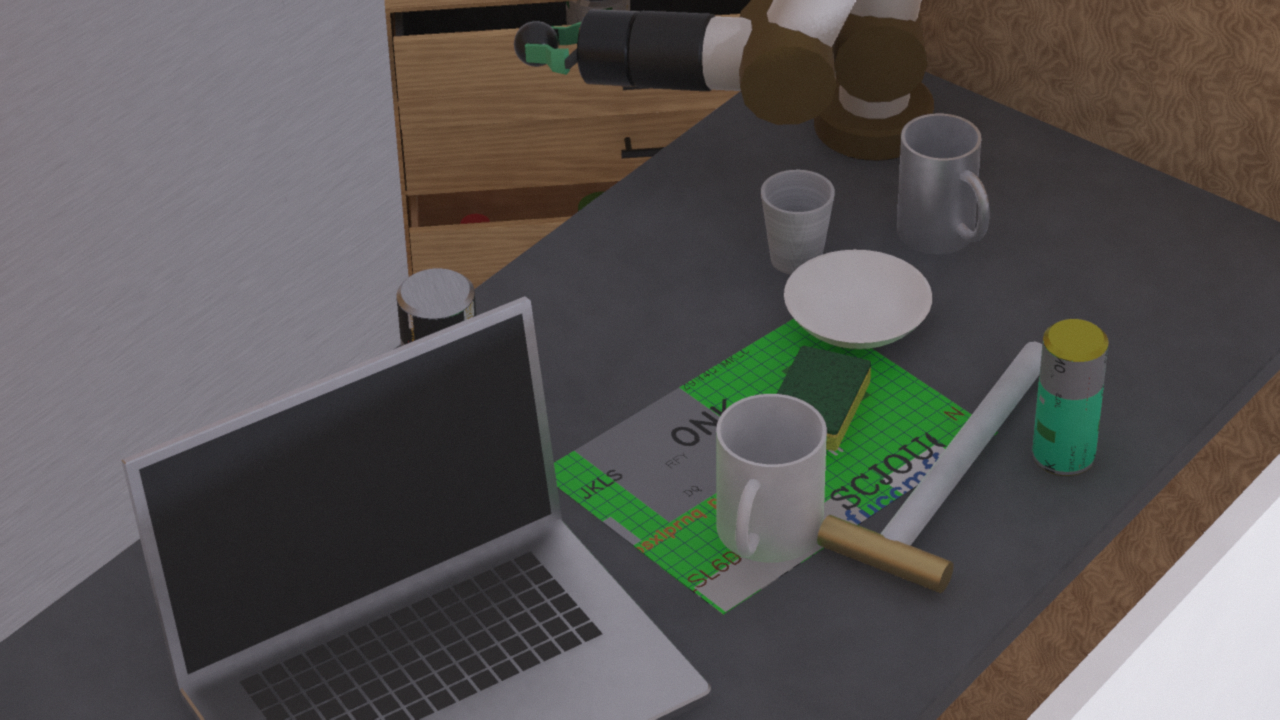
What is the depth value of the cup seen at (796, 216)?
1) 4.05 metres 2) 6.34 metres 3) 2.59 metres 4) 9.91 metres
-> 3
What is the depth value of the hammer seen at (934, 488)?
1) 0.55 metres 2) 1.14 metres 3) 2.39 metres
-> 3
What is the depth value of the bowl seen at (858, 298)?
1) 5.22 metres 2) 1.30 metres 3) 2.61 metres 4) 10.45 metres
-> 3
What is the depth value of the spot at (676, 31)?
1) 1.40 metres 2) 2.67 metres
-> 2
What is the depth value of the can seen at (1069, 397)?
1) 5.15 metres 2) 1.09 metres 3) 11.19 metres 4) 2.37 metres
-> 4
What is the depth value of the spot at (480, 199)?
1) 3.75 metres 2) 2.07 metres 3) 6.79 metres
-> 1
